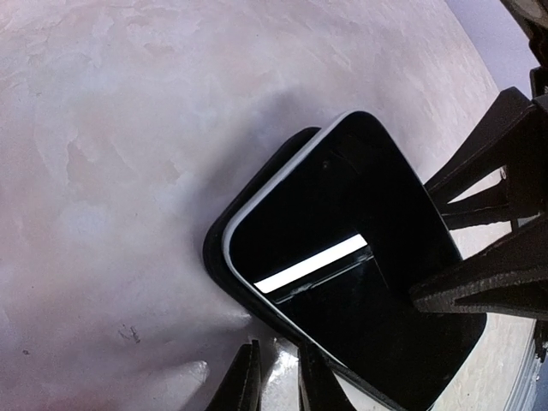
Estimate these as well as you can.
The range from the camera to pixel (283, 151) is 122 millimeters.
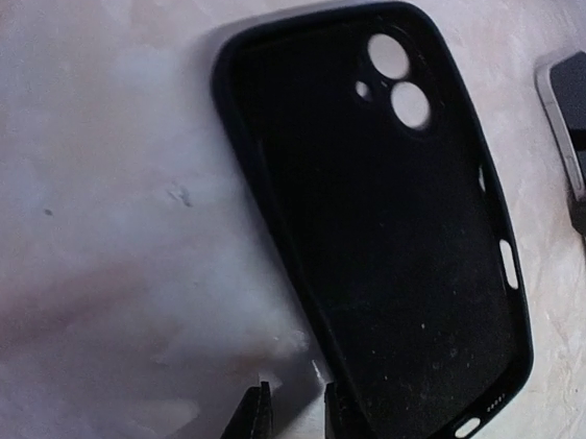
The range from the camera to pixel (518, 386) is 126 millimeters.
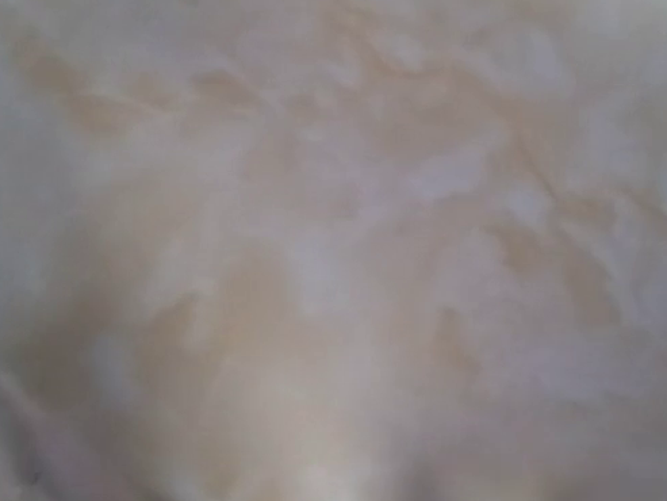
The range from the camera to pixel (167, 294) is 134 millimeters.
